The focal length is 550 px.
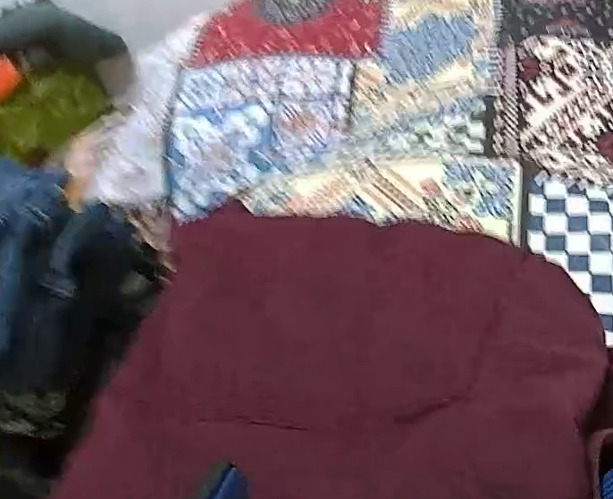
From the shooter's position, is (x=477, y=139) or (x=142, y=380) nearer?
(x=142, y=380)

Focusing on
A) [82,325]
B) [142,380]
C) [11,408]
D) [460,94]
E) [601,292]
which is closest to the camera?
[142,380]

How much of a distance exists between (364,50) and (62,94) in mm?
1368

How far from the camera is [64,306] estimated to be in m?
0.391

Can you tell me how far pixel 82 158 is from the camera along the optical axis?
1191 mm

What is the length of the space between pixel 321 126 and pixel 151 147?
0.213 metres

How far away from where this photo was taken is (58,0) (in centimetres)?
163.8

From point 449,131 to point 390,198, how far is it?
0.123 meters

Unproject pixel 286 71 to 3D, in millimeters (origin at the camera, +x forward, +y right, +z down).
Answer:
(640, -30, -214)

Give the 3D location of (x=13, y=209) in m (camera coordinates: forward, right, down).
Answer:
(0.384, -0.228, -0.038)

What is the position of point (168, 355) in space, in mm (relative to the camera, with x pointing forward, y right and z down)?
(257, -68, 49)

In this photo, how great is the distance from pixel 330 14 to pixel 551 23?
299 millimetres

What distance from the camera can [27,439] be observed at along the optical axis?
1.200ft

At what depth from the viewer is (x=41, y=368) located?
350 millimetres

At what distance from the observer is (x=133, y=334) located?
0.446 m

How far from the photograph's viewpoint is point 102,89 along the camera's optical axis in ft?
5.993

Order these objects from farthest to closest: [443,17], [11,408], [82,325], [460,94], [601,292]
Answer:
[443,17] → [460,94] → [82,325] → [11,408] → [601,292]

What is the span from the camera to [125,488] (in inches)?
8.46

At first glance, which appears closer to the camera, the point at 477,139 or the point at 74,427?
the point at 74,427

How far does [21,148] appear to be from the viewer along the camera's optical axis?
152.8 cm

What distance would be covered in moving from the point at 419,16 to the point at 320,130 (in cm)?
20.9

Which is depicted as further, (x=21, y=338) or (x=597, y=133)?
(x=597, y=133)

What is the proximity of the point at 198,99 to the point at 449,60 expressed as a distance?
11.66 inches
